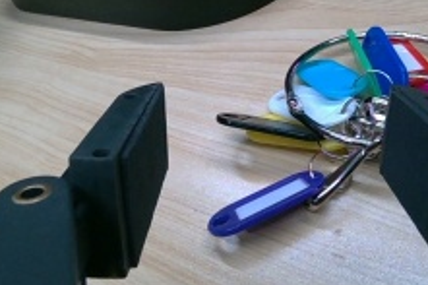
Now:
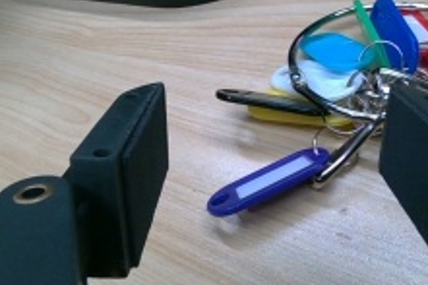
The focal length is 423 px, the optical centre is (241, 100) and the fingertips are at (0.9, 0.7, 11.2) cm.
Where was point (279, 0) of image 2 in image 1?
[276, 26]
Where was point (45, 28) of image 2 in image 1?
[46, 47]
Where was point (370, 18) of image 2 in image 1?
[363, 47]
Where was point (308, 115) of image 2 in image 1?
[305, 140]
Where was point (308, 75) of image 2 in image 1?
[304, 101]
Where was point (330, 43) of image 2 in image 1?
[324, 70]
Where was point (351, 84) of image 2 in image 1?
[345, 111]
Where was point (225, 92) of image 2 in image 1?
[225, 116]
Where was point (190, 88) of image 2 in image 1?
[190, 110]
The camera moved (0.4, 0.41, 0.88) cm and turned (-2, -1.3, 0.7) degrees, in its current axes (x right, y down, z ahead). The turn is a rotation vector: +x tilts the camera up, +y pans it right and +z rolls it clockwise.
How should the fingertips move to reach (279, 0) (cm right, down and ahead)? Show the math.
Match in image 1: (276, 26)
Lens distortion: small
Without the rotation = (276, 26) rotated by (2, 1.3, -0.7) degrees = (285, 10)
Disparity in y = 10 - 0 = 10 px
Pixels from centre = 10 - 100 = -90 px
Depth = (focal length · move down - pixels from centre · move ahead) / disparity = (423 · 0.41 - (-90) · 0.88) / 10 = (173.43 - (-79.2)) / 10 = 252.63 / 10 = 25.3 cm
Right of the camera = (x - centre x) · depth / focal length = (279 - 241) · 25.3 / 423 = 2.3 cm
Down from the camera = (y - centre y) · depth / focal length = (0 - 100) · 25.3 / 423 = -6.0 cm
From the fingertips = (right, down, depth) - fingertips = (2.3, -6.0, 25.3) - (0.9, 0.7, 11.2) = (1.4, -6.7, 14.1) cm
Between the fingers? no
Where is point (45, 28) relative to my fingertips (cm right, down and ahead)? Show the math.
Match in image 1: (46, 47)
Lens distortion: small
Without the rotation = (46, 47) rotated by (2, 1.3, -0.7) degrees = (56, 35)
Disparity in x = 56 - 45 = 11 px
Pixels from centre = 56 - 241 = -185 px
Depth = (focal length · move right - pixels from centre · move ahead) / disparity = (423 · 0.4 - (-185) · 0.88) / 11 = (169.2 - (-162.8)) / 11 = 332 / 11 = 30.2 cm
Right of the camera = (x - centre x) · depth / focal length = (45 - 241) · 30.2 / 423 = -14.0 cm
Down from the camera = (y - centre y) · depth / focal length = (28 - 100) · 30.2 / 423 = -5.1 cm
From the fingertips = (right, down, depth) - fingertips = (-14.0, -5.1, 30.2) - (0.9, 0.7, 11.2) = (-14.9, -5.8, 19.0) cm
Between the fingers? no
